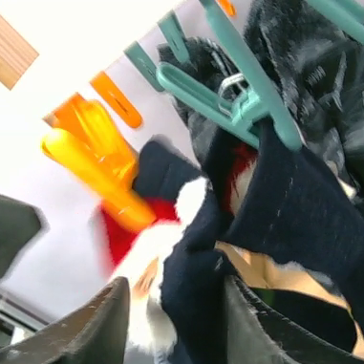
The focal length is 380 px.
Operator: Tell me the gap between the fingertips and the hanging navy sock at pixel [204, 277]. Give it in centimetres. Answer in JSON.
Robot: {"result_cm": 2.9}
